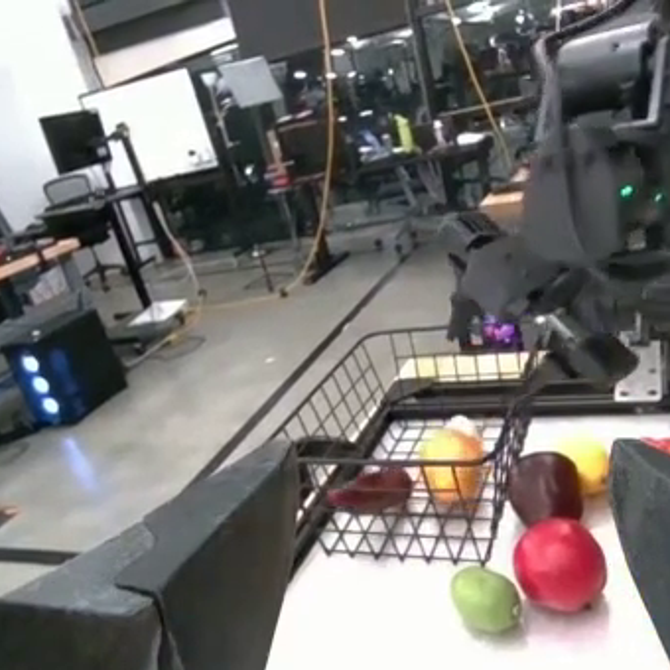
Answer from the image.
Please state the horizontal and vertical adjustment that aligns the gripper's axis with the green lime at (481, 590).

Right: 0.054 metres / down: 0.267 metres.

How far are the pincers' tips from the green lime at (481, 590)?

Around 0.400 metres.

